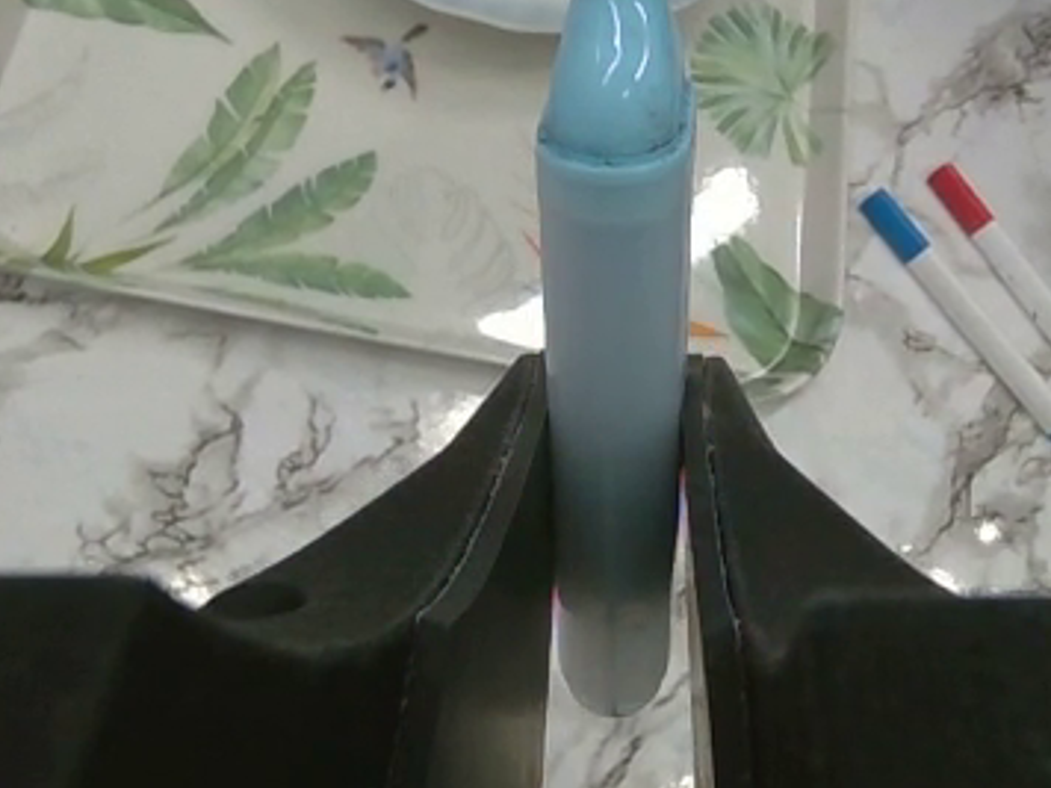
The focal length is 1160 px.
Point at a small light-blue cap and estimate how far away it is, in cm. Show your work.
Location: (881, 208)
Opposite edges: (868, 193), (918, 255)
Size in pixels = sqrt((918 - 868)^2 + (255 - 193)^2) = 80 px
True size: about 3.1 cm
Distance from the camera = focal length * true size / size in pixels = 1160 * 3.1 / 80 = 45.0 cm
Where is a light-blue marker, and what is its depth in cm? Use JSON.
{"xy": [618, 119], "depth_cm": 10.2}
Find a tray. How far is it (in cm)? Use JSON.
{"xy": [190, 116], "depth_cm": 38.9}
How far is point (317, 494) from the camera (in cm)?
36.1
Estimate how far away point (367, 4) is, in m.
0.42
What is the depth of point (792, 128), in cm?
46.4
